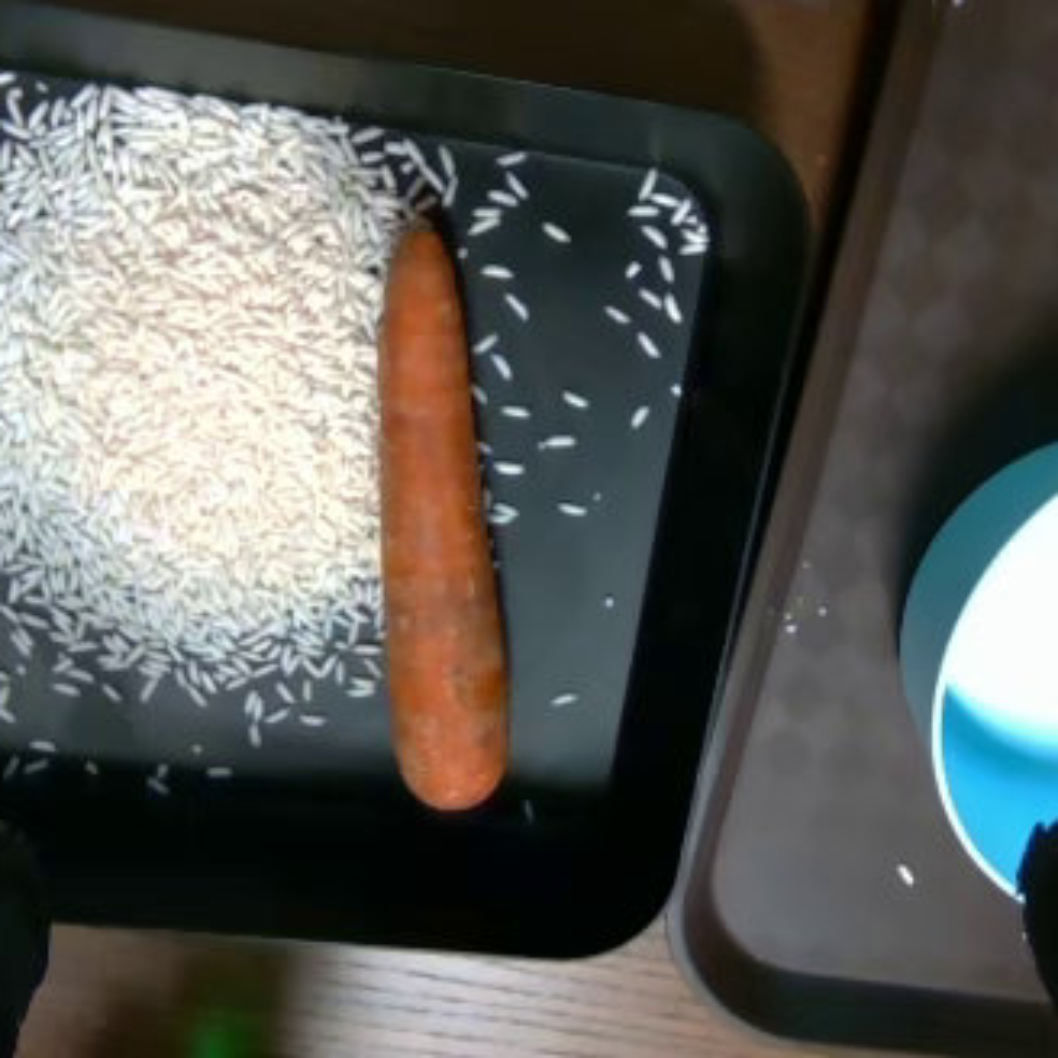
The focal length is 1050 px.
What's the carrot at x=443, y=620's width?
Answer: 2.2 cm
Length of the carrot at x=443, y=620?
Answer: 12.9 cm
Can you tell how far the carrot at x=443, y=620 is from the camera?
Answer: 22.9 cm
